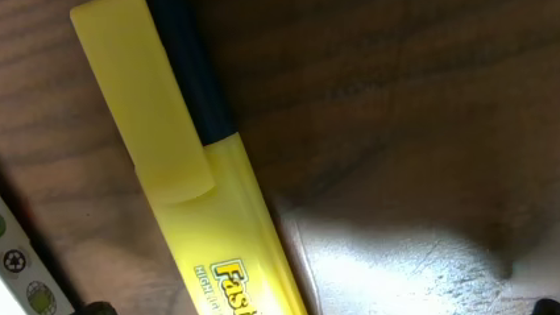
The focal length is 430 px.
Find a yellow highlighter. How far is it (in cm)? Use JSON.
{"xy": [133, 24], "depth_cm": 8.2}
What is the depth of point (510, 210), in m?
0.101
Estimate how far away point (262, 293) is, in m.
0.100
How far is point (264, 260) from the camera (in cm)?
9.9
